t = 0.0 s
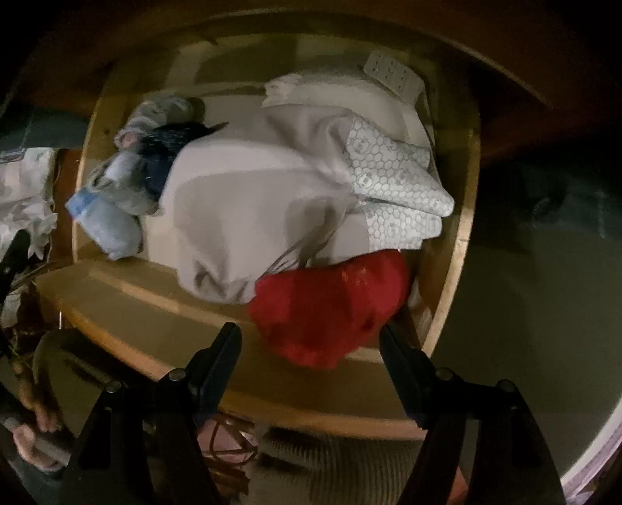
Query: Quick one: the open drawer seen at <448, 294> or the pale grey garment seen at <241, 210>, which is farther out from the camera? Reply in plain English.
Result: As for the pale grey garment seen at <241, 210> and the open drawer seen at <448, 294>, the farther away is the open drawer.
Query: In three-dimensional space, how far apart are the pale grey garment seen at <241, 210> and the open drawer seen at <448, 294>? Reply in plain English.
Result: In the real scene, the pale grey garment seen at <241, 210> and the open drawer seen at <448, 294> are separated by 0.137 meters, point to point.
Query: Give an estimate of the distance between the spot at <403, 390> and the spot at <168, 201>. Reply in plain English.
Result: The real-world distance between the spot at <403, 390> and the spot at <168, 201> is approximately 0.143 meters.
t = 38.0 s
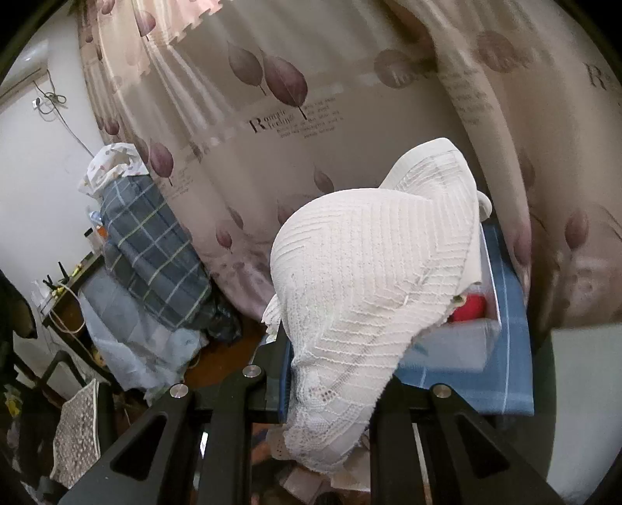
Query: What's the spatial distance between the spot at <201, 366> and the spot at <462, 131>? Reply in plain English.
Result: The Euclidean distance from the spot at <201, 366> to the spot at <462, 131> measures 1.380 meters.
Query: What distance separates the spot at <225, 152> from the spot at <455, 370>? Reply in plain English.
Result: A straight line from the spot at <225, 152> to the spot at <455, 370> would be 0.688 meters long.
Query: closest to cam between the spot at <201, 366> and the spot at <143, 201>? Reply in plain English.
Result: Comparing the spot at <201, 366> and the spot at <143, 201>, the smaller distance from the camera belongs to the spot at <143, 201>.
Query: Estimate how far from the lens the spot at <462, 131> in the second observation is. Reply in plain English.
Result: Seen from the camera, the spot at <462, 131> in the second observation lies at a depth of 0.328 meters.
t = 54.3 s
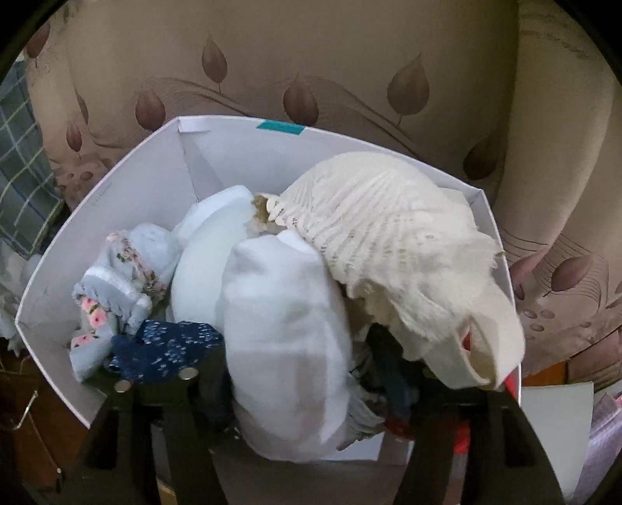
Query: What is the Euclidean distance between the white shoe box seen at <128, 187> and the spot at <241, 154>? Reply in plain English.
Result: Going straight from the white shoe box seen at <128, 187> to the spot at <241, 154> covers 0.112 meters.
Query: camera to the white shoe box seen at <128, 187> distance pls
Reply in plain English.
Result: The camera sees the white shoe box seen at <128, 187> at a depth of 0.146 meters.
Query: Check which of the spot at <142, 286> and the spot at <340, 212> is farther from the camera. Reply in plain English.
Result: Comparing the spot at <340, 212> and the spot at <142, 286>, the more distant object is the spot at <142, 286>.
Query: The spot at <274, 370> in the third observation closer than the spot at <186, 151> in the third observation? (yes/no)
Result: yes
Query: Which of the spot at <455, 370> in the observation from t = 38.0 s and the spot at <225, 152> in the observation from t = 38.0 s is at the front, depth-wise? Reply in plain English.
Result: Of the spot at <455, 370> in the observation from t = 38.0 s and the spot at <225, 152> in the observation from t = 38.0 s, the one in front from the camera's view is the spot at <455, 370> in the observation from t = 38.0 s.
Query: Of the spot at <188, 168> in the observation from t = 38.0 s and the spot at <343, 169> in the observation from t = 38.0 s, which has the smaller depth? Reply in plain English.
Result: When the spot at <188, 168> in the observation from t = 38.0 s and the spot at <343, 169> in the observation from t = 38.0 s are compared by distance to the camera, the closer is the spot at <343, 169> in the observation from t = 38.0 s.
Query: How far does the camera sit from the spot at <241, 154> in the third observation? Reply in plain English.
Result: Along the camera's viewing axis, the spot at <241, 154> in the third observation is 0.210 meters out.
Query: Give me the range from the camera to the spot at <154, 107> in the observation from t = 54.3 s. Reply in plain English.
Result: The distance between the lens and the spot at <154, 107> in the observation from t = 54.3 s is 0.297 meters.
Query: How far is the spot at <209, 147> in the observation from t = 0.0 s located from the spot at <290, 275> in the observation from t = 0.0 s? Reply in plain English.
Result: Measured in 3D, the distance from the spot at <209, 147> in the observation from t = 0.0 s to the spot at <290, 275> in the observation from t = 0.0 s is 0.080 meters.
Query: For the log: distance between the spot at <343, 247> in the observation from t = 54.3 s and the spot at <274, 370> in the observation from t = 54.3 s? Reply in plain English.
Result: distance from the spot at <343, 247> in the observation from t = 54.3 s to the spot at <274, 370> in the observation from t = 54.3 s is roughly 0.048 meters
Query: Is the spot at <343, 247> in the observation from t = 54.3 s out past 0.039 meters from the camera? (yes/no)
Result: yes
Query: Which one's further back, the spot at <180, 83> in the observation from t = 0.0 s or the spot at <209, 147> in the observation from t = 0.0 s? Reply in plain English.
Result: Comparing the spot at <209, 147> in the observation from t = 0.0 s and the spot at <180, 83> in the observation from t = 0.0 s, the more distant object is the spot at <180, 83> in the observation from t = 0.0 s.
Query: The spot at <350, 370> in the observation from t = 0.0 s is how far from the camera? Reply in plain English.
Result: The spot at <350, 370> in the observation from t = 0.0 s lies at roughly 0.136 meters from the camera.
